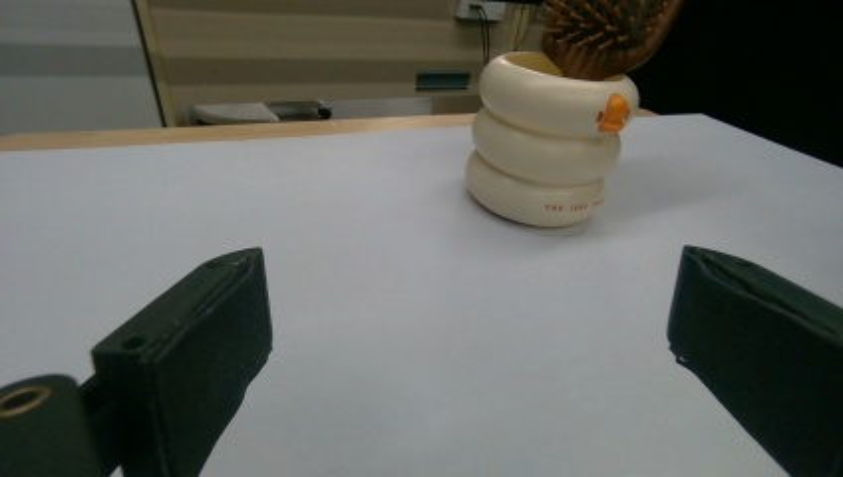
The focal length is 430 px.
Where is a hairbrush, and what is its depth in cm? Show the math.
Location: (605, 34)
Endpoints: (541, 39), (663, 39)
Apparent size = 663 - 541 = 122 px
Actual size ≈ 7.6 cm
Distance = focal length * actual size / apparent size = 430 * 7.6 / 122 = 26.8 cm
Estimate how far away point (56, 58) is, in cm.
105.6
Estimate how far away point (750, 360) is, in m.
0.072
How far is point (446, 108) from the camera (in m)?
1.644
